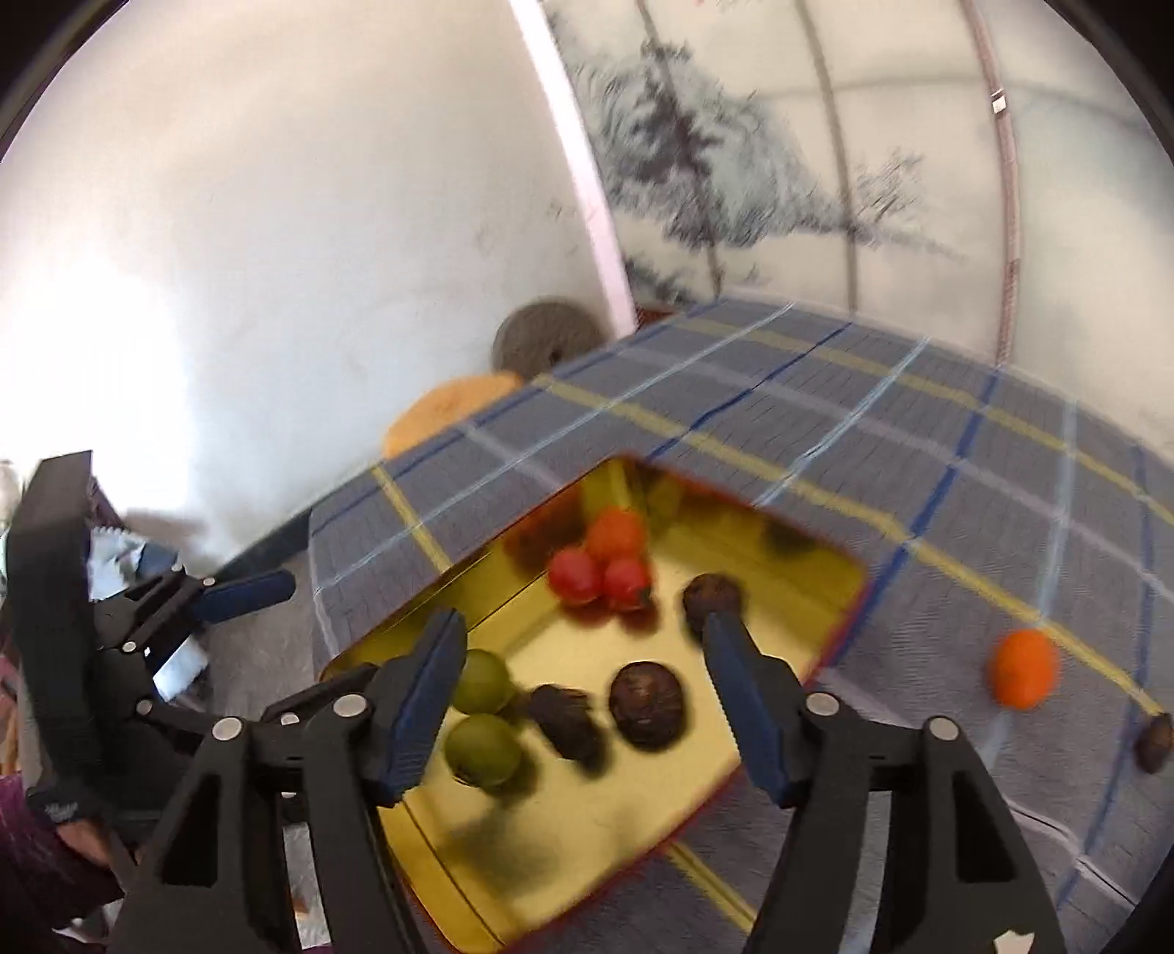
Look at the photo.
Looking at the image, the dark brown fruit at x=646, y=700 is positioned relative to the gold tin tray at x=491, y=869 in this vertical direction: up.
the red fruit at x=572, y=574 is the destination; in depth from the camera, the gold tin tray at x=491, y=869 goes farther
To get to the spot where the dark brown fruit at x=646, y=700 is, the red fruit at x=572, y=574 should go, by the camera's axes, 1.3 in right, 1.8 in down and 2.7 in back.
